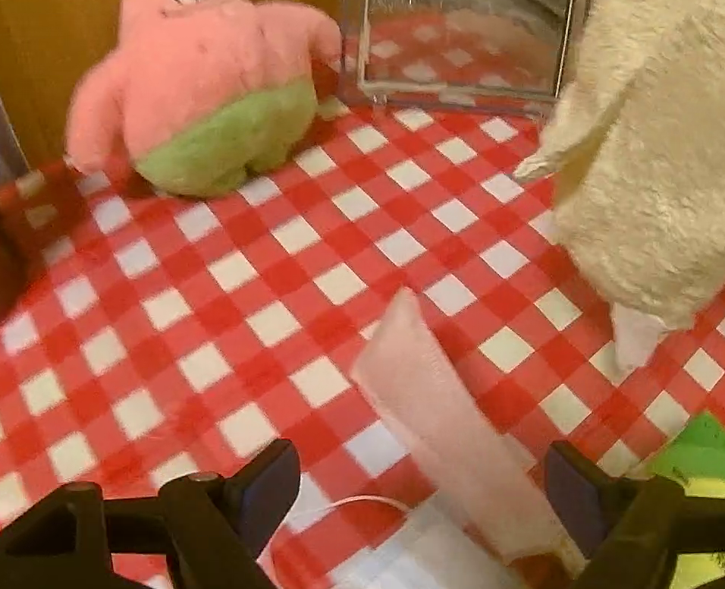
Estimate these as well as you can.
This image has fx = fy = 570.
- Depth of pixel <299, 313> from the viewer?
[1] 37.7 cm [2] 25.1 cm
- 1
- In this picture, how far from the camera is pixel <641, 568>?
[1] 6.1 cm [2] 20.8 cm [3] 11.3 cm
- 1
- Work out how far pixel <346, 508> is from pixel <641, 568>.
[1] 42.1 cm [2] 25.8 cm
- 2
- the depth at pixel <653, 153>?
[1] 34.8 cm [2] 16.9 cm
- 2
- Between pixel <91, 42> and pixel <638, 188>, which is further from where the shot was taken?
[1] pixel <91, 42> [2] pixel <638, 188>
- 1
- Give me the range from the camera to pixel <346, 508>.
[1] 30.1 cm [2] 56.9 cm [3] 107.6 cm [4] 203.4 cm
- 1
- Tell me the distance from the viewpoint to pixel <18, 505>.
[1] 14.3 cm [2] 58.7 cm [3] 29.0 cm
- 3
